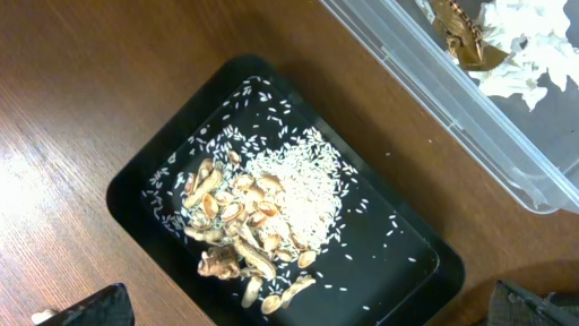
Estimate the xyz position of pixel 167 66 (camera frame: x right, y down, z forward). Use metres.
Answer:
(-0.115, -0.092, 0.360)

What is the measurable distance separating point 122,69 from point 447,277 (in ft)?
1.17

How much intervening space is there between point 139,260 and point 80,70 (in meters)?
0.19

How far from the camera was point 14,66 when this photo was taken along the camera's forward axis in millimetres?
379

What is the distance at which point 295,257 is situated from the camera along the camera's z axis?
1.116ft

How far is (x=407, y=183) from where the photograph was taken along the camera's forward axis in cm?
33.1

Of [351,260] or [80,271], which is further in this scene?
[80,271]

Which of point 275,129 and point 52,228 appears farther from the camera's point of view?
point 52,228

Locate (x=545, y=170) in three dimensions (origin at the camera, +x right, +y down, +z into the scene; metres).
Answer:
(0.164, 0.005, 0.223)

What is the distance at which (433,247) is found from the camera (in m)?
0.32

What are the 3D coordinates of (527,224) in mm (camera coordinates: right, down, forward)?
(217, 56, 318)

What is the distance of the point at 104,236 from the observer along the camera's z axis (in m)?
0.37

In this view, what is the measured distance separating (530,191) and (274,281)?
246 millimetres

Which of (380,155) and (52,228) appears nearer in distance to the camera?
(380,155)

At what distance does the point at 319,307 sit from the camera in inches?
13.33

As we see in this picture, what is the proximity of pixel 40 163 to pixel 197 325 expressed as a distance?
0.22 metres

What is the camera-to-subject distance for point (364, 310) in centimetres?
33.4

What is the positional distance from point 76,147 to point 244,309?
0.744ft

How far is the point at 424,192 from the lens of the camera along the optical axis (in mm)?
329

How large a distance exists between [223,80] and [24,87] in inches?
8.28

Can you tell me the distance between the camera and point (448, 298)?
0.950 feet
